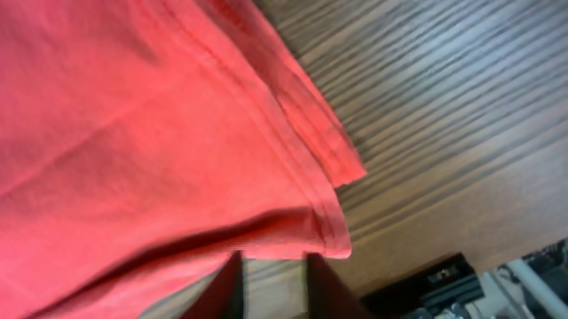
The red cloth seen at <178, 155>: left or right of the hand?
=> left
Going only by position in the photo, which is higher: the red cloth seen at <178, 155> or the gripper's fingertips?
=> the red cloth seen at <178, 155>
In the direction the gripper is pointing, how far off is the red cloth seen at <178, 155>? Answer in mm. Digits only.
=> 58
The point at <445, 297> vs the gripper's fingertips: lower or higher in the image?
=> lower
